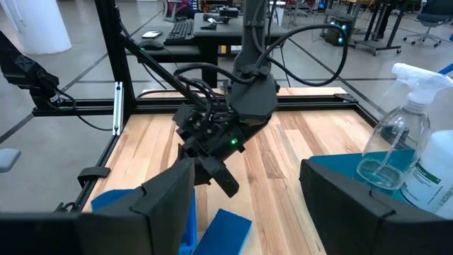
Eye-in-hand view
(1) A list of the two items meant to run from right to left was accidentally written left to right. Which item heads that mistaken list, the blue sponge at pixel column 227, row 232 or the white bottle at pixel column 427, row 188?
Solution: The blue sponge.
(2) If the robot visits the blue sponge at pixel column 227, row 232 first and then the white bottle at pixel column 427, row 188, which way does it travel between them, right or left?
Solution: Right.
